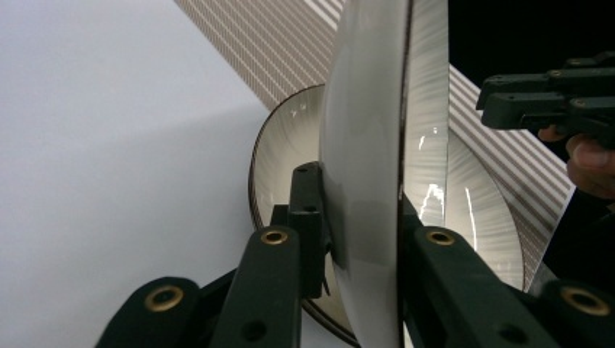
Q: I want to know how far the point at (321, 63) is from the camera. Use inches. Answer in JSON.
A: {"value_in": 12.1}
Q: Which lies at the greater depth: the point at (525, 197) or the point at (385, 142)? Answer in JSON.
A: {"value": "point at (525, 197)"}
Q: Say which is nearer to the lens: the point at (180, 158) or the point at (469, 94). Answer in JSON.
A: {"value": "point at (180, 158)"}
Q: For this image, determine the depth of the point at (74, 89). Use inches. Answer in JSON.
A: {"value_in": 7.6}
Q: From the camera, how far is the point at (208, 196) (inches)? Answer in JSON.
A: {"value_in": 7.3}
